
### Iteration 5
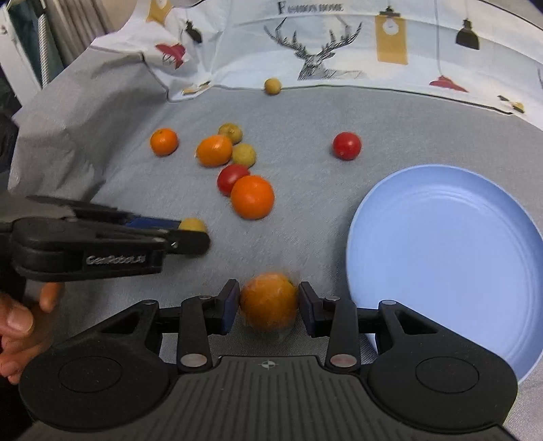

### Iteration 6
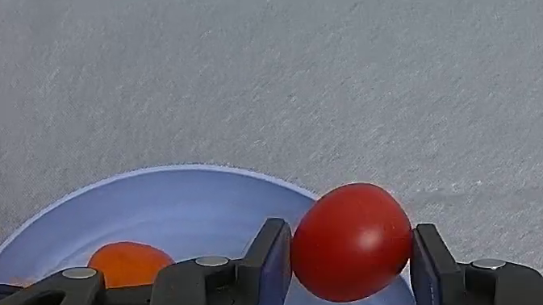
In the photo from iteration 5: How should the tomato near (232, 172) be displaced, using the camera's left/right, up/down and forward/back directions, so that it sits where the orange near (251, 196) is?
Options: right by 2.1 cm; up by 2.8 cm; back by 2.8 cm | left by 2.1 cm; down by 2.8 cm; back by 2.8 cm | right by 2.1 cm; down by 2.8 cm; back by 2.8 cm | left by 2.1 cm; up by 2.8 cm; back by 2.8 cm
right by 2.1 cm; down by 2.8 cm; back by 2.8 cm
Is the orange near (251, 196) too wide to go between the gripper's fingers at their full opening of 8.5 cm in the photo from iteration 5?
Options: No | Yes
No
